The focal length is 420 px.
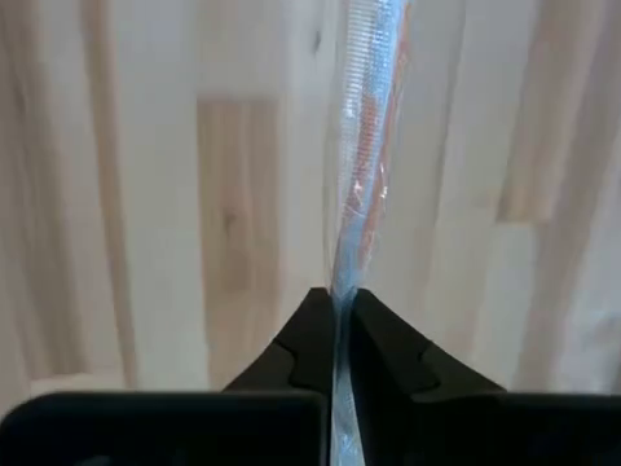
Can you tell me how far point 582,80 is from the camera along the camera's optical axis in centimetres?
24.3

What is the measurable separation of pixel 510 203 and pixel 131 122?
0.21 meters

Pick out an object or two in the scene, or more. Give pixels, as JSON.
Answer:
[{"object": "orange toothbrush", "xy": [368, 143]}]

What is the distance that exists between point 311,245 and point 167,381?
0.338 ft

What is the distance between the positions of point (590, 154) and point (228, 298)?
23.6 cm

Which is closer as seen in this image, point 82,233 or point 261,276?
point 82,233

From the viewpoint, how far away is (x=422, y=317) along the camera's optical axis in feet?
0.85

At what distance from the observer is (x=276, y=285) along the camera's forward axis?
21.9 cm

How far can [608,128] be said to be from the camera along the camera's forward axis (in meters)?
0.26

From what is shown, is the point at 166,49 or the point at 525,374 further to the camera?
the point at 525,374

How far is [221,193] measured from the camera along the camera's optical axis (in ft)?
0.64

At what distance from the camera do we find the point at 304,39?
0.611 feet

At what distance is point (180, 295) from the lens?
0.20m

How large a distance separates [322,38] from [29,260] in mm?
161

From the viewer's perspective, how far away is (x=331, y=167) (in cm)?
21.0

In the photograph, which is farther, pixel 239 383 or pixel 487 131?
pixel 487 131

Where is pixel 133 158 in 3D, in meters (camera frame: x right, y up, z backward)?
(-0.076, 0.032, -0.178)

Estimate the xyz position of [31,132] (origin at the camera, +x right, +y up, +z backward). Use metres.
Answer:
(-0.110, 0.040, -0.163)
